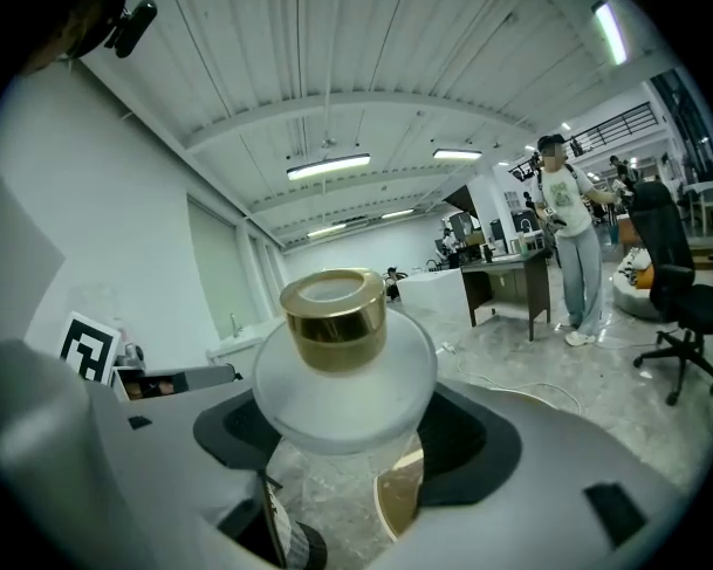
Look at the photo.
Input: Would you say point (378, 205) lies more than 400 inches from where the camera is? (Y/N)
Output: N
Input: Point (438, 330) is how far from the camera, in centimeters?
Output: 218.4
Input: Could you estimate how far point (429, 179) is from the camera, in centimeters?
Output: 421.1
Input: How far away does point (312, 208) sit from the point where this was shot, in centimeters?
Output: 411.9
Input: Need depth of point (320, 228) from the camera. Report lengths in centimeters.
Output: 491.5
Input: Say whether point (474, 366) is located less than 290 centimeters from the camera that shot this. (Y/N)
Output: Y
